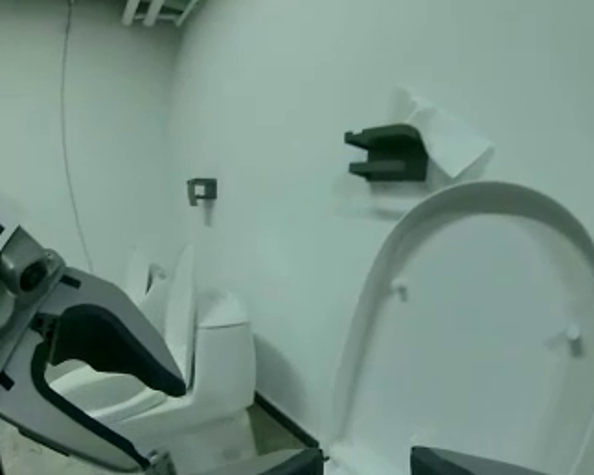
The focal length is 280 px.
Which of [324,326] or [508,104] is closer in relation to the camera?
[508,104]

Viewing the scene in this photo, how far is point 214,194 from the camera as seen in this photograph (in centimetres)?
146.4

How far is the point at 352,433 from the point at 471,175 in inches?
21.87

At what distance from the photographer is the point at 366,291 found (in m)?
0.426

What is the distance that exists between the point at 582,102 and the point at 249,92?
1158 mm

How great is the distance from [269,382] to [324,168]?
0.898 metres

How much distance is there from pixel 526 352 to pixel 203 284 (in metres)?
1.664

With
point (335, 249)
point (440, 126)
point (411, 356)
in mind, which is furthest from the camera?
point (335, 249)

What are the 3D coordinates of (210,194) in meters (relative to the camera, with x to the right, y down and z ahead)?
(-0.434, -0.222, 1.468)

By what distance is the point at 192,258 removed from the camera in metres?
0.863

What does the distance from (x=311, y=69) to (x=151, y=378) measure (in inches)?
37.45

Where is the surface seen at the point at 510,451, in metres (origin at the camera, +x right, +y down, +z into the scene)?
(0.255, 0.255, 0.206)

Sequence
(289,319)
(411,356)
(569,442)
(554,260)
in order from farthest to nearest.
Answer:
1. (289,319)
2. (411,356)
3. (554,260)
4. (569,442)

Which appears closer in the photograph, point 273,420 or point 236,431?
point 236,431

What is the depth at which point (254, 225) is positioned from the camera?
3.756ft

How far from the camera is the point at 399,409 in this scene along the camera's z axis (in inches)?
14.29

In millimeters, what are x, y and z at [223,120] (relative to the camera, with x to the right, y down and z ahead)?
(-364, -569, 1402)

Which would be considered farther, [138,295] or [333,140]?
[138,295]

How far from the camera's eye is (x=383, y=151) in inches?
25.19

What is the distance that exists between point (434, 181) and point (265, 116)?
75.1cm

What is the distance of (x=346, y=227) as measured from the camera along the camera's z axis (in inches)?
29.40

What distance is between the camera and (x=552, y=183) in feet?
1.169

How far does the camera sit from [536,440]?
185 millimetres
